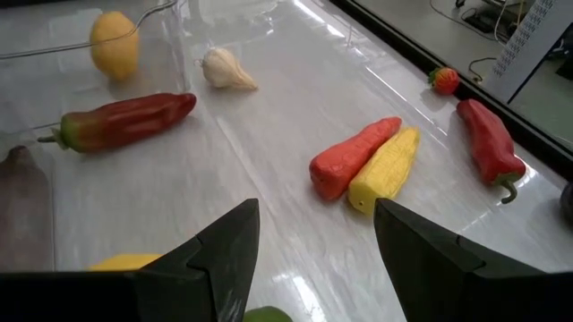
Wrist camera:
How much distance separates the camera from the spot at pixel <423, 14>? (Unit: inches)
about 101.5 in
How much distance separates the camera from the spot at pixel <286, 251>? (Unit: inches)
about 9.2 in
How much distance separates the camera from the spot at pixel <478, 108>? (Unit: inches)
about 12.6 in
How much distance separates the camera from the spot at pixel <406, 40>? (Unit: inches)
about 16.9 in
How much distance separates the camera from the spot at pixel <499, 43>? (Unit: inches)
about 91.6 in
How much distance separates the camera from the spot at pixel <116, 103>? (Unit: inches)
about 11.5 in
